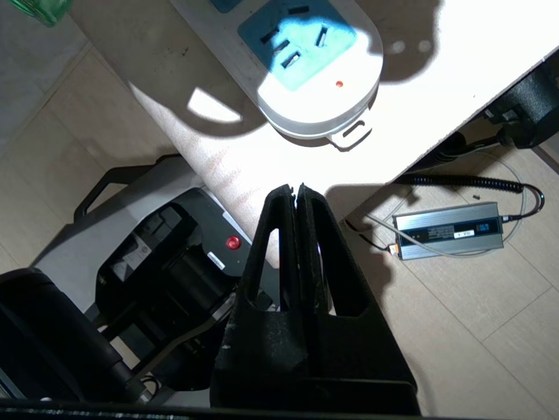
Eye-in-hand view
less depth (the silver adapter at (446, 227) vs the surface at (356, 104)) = the surface at (356, 104)
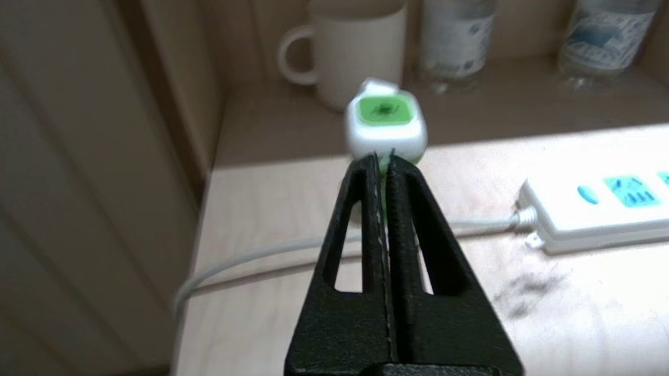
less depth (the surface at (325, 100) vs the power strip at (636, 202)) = the power strip at (636, 202)
